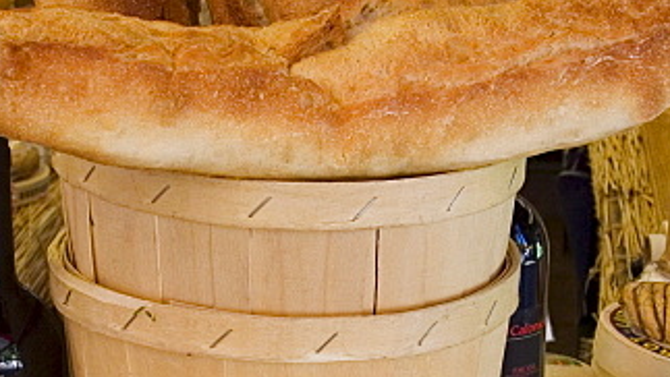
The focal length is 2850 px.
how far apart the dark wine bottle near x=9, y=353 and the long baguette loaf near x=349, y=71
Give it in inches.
9.9
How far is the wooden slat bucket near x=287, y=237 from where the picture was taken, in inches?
53.7
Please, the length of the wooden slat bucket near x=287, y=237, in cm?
21.1
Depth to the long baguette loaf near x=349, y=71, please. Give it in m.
1.356
